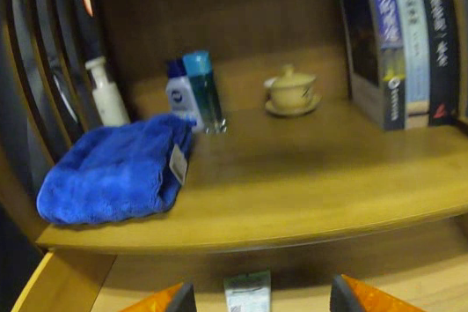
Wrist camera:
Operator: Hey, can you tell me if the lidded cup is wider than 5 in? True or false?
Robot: false
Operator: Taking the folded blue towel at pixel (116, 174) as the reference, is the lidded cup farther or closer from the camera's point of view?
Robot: farther
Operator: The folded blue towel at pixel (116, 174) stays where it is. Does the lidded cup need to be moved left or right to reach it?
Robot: left
